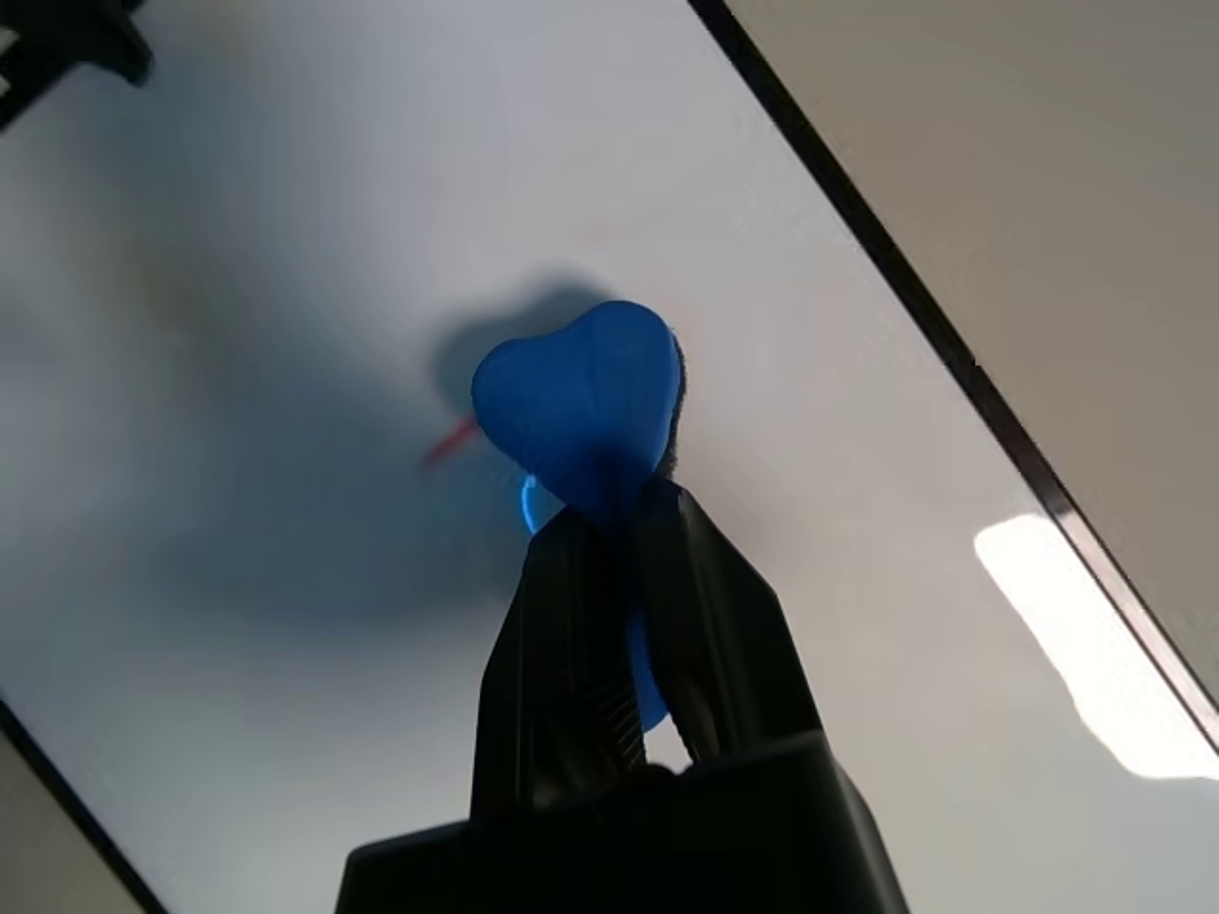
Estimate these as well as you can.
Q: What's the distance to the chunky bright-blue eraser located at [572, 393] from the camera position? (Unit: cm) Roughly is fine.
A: 13 centimetres.
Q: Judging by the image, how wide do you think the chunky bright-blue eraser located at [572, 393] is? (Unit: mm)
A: 32 millimetres.
